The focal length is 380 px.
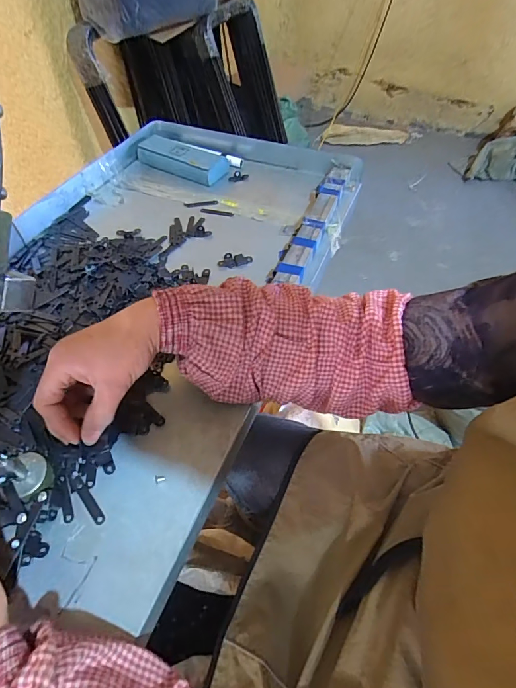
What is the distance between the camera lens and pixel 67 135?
1.386m

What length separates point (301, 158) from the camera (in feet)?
2.165

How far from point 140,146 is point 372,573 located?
2.413ft

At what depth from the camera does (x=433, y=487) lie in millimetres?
462

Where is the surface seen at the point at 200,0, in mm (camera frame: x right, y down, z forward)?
(-188, -1126, 1261)

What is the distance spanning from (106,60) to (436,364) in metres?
1.585

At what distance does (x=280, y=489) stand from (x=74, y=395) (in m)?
0.317

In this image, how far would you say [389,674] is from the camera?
34.9 centimetres

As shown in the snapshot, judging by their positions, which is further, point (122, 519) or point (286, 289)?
point (286, 289)

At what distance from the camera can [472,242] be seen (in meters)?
1.825

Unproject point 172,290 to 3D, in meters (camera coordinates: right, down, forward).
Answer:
(-0.076, -0.047, 0.341)

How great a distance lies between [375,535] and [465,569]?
22.0 centimetres

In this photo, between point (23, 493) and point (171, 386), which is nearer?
point (23, 493)

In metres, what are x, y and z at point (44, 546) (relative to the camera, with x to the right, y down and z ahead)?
(-0.174, 0.165, 0.313)

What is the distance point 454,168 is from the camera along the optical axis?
229.0 cm

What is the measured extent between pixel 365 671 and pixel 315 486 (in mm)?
196

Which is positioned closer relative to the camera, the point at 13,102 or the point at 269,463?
the point at 269,463

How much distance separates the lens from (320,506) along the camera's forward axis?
0.523m

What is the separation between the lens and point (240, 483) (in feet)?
1.927

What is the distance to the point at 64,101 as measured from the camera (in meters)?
1.333

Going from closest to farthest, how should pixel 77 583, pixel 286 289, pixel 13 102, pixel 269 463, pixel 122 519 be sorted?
pixel 77 583 → pixel 122 519 → pixel 286 289 → pixel 269 463 → pixel 13 102

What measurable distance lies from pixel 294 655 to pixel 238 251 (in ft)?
1.681

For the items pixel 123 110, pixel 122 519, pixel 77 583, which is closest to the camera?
pixel 77 583
